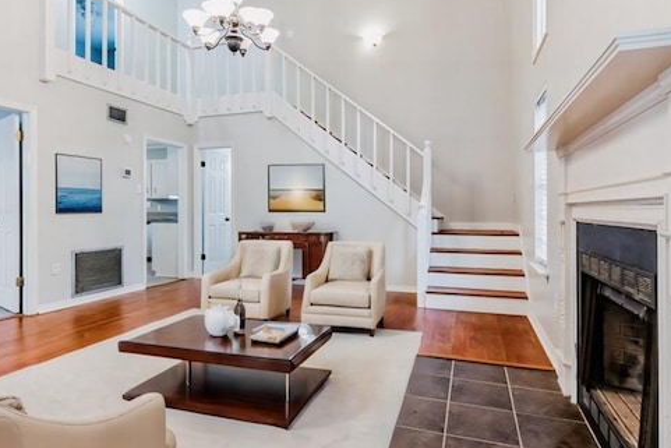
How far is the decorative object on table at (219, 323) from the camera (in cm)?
267.4
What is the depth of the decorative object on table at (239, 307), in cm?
283.4
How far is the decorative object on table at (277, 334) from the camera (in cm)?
264.6
